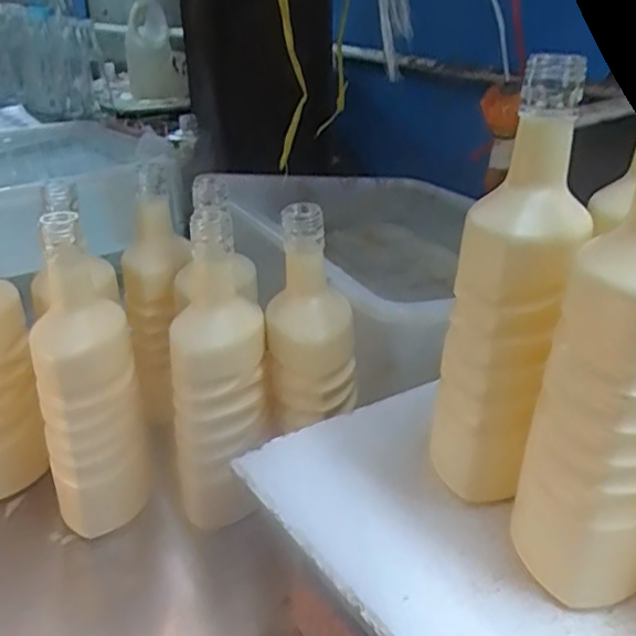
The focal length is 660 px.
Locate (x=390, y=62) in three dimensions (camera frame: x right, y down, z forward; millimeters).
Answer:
(68, -240, 620)

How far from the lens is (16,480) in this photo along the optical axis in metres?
0.57

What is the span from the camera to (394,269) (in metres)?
0.81

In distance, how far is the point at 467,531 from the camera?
1.286 feet

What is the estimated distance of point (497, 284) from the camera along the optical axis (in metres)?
0.35

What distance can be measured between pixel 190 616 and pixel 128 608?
1.79 inches

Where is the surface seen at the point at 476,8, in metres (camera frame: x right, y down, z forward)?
(0.219, -0.428, 0.912)

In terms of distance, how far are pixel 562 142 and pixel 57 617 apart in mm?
456

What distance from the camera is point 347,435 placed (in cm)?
48.5

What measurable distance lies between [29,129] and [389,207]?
1.837ft

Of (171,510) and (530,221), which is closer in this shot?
(530,221)

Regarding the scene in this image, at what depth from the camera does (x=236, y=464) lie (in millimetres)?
440

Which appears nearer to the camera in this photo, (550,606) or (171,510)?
(550,606)

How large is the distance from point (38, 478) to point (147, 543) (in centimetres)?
13.2

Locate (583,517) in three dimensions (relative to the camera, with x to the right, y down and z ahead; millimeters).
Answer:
(127, 95, 314)

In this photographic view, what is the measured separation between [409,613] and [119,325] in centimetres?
30.1

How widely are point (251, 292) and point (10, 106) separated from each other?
2.206 feet

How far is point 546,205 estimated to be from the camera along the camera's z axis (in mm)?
364

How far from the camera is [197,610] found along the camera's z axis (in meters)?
0.48

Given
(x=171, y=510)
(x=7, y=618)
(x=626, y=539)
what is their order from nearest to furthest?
(x=626, y=539), (x=7, y=618), (x=171, y=510)

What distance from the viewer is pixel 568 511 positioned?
0.32m

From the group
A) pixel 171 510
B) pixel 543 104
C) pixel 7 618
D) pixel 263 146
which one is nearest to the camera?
pixel 543 104

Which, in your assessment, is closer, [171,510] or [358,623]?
[358,623]
